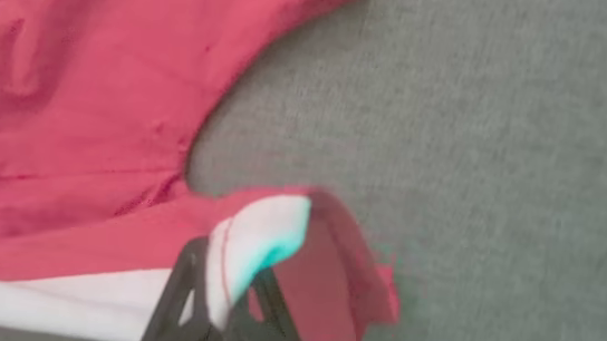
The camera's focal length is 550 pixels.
the point at 405,289 vs the garment seen at 78,30 nearer camera	point at 405,289
the point at 319,143 camera range (cm)	21.2
the point at 134,212 camera distance (cm)	22.0
distance camera to the point at 417,217 (cm)	20.2
the point at 232,88 camera distance (cm)	22.3
